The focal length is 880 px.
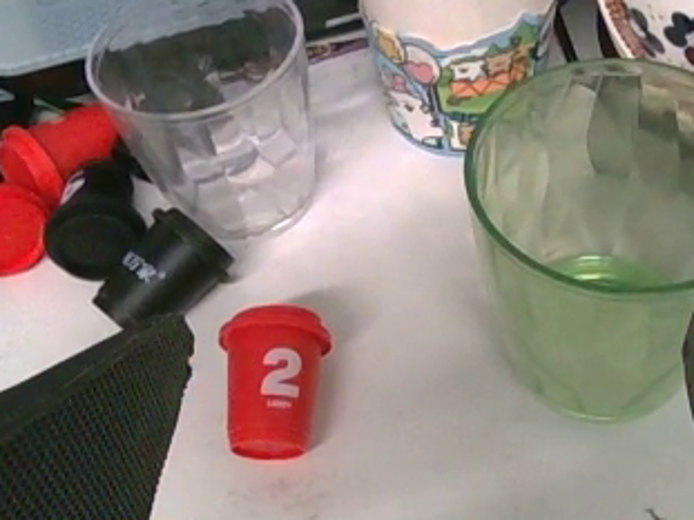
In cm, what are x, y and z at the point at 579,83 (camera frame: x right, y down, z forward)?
(6.8, -5.2, 24.9)

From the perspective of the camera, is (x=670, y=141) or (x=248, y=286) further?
(x=248, y=286)

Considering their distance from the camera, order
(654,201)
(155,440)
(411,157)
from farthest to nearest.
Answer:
(411,157)
(654,201)
(155,440)

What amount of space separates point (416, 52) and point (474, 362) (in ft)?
0.368

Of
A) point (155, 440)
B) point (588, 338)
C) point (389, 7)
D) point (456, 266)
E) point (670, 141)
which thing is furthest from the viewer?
point (456, 266)

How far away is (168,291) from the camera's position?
0.310 meters

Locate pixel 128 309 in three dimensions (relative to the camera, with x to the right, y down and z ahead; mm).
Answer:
(-73, 16, 305)

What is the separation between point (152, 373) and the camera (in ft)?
0.461

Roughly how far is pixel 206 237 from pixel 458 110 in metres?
0.105

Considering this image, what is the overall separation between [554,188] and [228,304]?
0.417 feet

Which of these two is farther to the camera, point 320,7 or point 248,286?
point 320,7

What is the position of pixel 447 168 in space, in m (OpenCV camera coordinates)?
(0.041, -0.037, 0.354)

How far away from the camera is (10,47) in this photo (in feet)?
1.187

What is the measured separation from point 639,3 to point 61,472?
0.286m

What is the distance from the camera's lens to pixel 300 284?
1.083ft

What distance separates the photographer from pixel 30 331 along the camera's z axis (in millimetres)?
336

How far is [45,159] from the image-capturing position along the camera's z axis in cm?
35.0

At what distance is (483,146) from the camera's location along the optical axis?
9.39 inches

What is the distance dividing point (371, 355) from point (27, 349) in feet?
0.414

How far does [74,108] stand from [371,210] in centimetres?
13.8

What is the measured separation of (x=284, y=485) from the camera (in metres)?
0.283

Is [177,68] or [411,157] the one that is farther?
[411,157]

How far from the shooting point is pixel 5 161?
0.355 m
